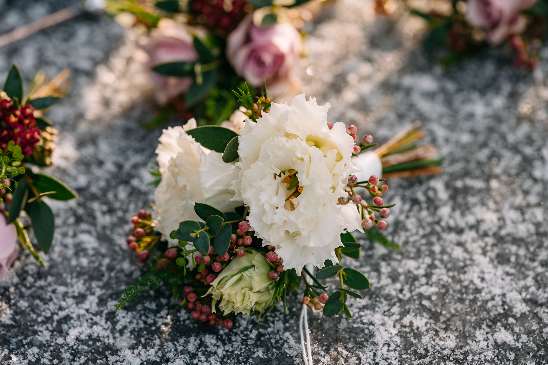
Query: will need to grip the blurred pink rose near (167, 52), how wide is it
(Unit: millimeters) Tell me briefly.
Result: Something like 33 mm.
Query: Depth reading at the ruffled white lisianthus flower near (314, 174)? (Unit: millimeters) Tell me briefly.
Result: The depth is 175 mm.
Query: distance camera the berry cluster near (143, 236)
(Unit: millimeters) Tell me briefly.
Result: Roughly 214 mm.
